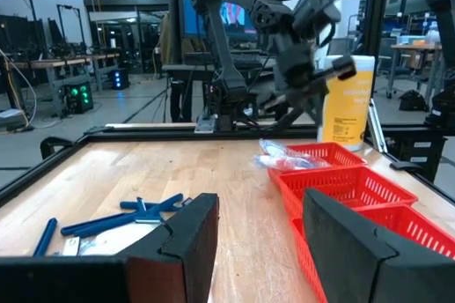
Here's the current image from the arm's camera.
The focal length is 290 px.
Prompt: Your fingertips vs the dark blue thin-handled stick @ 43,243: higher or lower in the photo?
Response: In the photo, the fingertips appear higher than the dark blue thin-handled stick @ 43,243.

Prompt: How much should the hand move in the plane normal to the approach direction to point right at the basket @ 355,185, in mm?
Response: Move the gripper 182 mm right and 154 mm down.

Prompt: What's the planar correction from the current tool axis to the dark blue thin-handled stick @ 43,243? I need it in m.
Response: Move 0.249 m left and 0.178 m down.

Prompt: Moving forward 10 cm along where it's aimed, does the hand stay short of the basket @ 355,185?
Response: Yes

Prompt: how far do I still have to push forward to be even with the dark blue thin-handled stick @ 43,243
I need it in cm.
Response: Looks like 19.5 cm.

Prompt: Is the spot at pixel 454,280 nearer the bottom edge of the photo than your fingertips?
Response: Yes.

